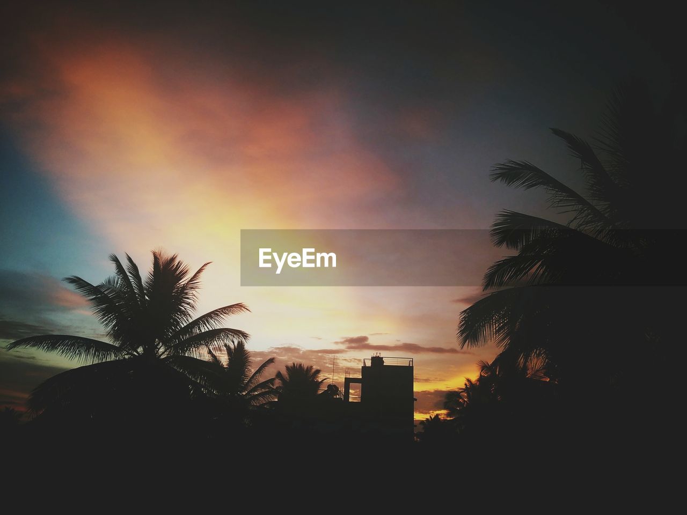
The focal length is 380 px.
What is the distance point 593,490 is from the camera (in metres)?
5.97

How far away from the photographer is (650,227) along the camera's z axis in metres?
6.67

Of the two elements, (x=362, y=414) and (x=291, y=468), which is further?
(x=362, y=414)

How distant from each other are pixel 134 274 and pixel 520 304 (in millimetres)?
13121

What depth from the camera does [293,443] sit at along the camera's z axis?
34.2 ft

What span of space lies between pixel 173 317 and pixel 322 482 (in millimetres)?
8077

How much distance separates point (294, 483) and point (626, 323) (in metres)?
8.02

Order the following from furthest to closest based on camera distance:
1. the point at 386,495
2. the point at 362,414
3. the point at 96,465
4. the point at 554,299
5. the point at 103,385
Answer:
the point at 362,414
the point at 103,385
the point at 96,465
the point at 386,495
the point at 554,299

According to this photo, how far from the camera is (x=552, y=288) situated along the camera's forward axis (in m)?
6.93

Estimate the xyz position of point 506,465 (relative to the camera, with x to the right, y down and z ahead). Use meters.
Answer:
(3.31, 4.23, 7.67)

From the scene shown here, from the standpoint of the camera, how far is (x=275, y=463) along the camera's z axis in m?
9.90

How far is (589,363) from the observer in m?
6.45

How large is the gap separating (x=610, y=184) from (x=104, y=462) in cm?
1451

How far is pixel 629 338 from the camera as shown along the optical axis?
246 inches

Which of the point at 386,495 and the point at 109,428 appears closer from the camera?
the point at 386,495

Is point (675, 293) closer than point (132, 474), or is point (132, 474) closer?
point (675, 293)

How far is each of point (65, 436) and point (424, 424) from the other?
20.2m

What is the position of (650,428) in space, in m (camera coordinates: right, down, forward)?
(4.60, 2.57, 5.66)

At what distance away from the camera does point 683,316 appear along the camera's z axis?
5.82 m

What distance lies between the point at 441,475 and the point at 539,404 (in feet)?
10.4

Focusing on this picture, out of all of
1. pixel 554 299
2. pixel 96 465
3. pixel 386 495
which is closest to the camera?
pixel 554 299

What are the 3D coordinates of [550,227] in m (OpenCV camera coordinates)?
(4.07, -0.58, 7.41)

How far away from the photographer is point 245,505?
873cm
